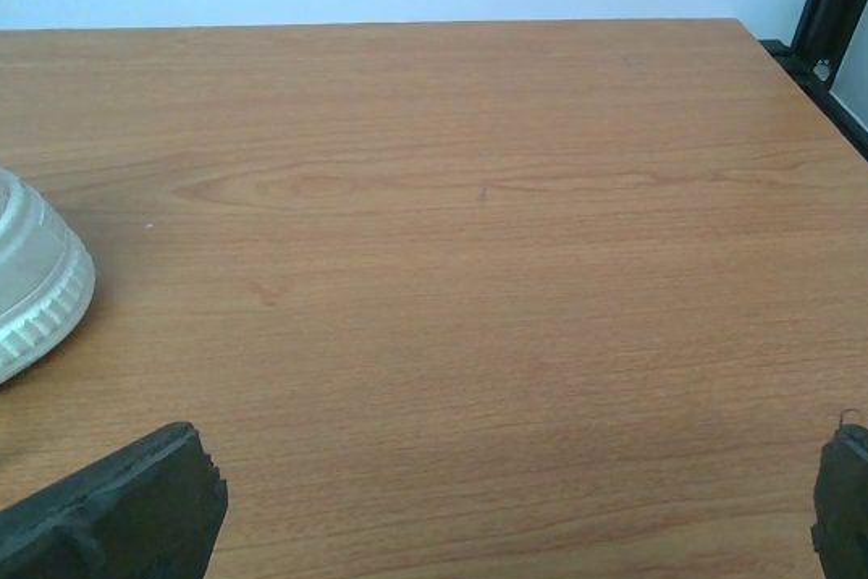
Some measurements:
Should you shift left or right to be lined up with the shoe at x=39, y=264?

Left.

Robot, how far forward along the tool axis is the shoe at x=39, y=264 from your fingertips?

11.1 cm.

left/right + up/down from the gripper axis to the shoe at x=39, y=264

15.9 cm left and 2.7 cm down.

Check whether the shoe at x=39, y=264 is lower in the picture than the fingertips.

No.

